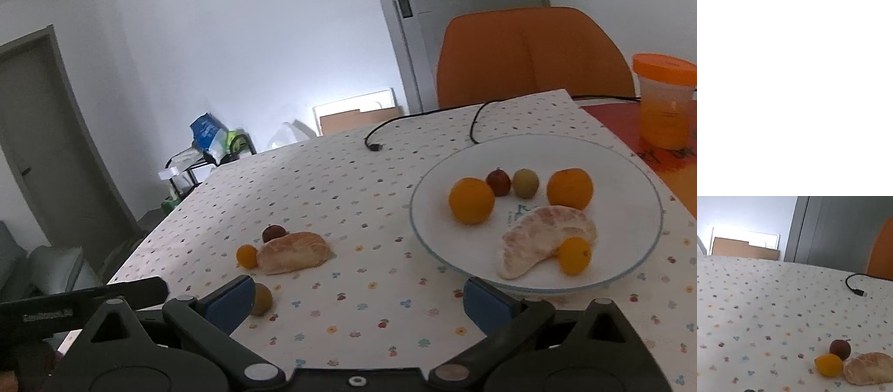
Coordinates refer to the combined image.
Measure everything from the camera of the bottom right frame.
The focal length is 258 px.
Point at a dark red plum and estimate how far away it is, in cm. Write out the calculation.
Location: (840, 348)
Endpoints: (831, 342), (850, 354)
Size in pixels = sqrt((850 - 831)^2 + (354 - 342)^2) = 22 px
True size ≈ 2.6 cm
Depth = focal length * true size / size in pixels = 258 * 2.6 / 22 = 30.5 cm
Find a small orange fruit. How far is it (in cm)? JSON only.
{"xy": [828, 365], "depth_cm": 26.5}
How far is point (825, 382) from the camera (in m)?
0.26
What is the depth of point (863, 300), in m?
0.46
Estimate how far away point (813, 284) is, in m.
0.47
